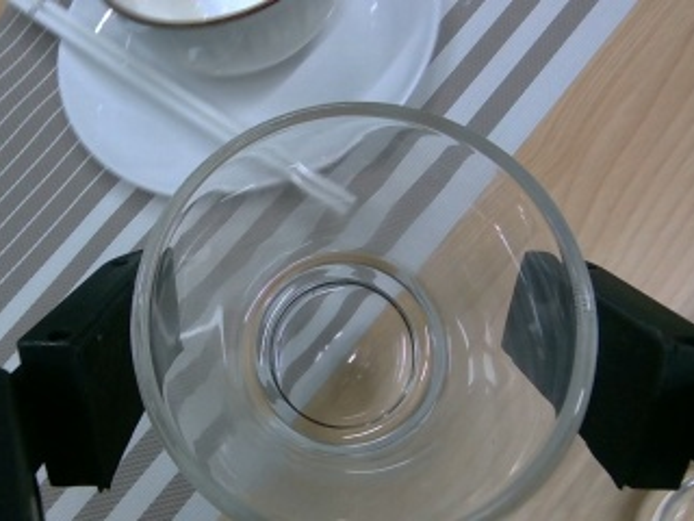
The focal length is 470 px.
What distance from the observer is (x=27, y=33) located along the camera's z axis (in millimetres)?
267

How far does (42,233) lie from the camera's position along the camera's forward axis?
9.15 inches

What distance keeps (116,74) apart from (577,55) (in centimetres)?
23.0

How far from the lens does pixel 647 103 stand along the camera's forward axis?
22.3cm

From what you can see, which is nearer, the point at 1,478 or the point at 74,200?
the point at 1,478

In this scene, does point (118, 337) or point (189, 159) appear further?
point (189, 159)

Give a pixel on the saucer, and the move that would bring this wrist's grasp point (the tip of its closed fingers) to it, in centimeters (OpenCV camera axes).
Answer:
(170, 120), offset (-8.9, -7.9, 11.8)

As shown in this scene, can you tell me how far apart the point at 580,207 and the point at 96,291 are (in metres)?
0.20

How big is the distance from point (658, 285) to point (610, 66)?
0.10 meters

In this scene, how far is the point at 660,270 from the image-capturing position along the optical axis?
8.03 inches

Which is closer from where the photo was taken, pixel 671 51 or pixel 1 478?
pixel 1 478

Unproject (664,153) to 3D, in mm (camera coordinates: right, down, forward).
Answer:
(137, -47, 217)

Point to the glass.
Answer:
(363, 326)

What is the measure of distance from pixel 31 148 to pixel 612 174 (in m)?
0.29

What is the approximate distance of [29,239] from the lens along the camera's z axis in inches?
9.14

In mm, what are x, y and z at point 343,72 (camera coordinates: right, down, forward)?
(-2, -93, 234)

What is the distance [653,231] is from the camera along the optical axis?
20.8 centimetres

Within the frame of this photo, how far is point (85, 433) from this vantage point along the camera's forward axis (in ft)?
0.22

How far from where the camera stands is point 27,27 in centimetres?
26.9
